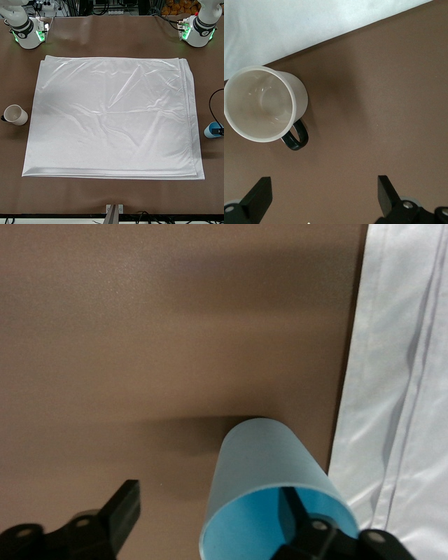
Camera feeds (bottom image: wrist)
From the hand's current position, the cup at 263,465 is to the right.
